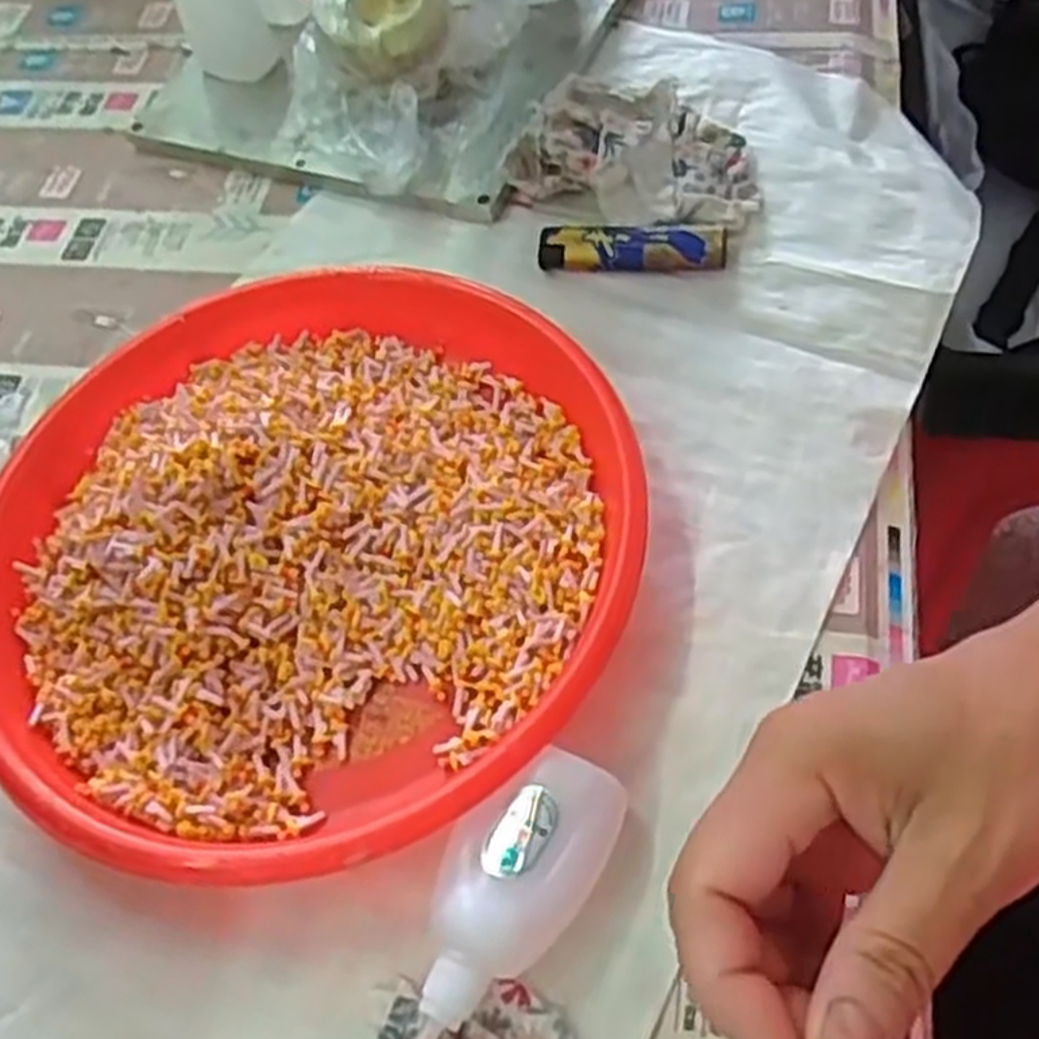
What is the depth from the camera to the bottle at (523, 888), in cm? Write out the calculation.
Opposite edges: (595, 764), (426, 1021)
True size across the line of sight ≈ 9.0 cm
Size in the image = √((595 - 426)² + (1021 - 764)²) = 308 px
Focal length ≈ 1080 px
Depth = focal length · true size / size in the image = 1080 · 9.0 / 308 = 31.6 cm
